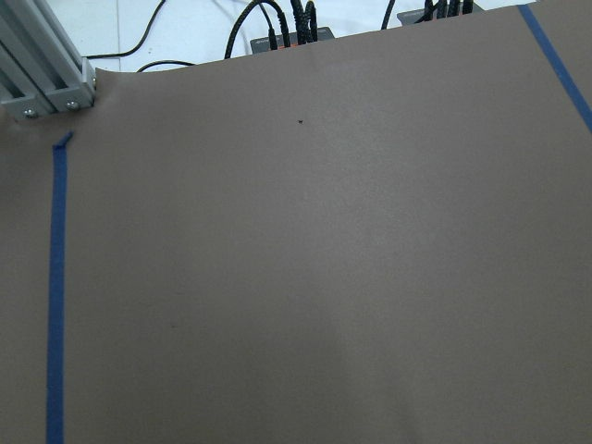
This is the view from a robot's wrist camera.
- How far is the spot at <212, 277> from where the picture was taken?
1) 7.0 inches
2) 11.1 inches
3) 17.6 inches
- 2)
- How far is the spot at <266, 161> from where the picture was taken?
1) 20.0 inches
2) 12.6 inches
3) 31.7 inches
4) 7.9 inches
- 2)
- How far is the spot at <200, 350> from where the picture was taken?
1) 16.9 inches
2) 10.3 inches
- 2)
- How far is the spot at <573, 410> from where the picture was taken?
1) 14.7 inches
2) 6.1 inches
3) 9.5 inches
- 3)
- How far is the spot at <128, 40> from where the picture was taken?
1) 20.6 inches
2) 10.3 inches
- 1)
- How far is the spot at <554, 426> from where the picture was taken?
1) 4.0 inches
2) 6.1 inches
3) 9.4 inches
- 3)
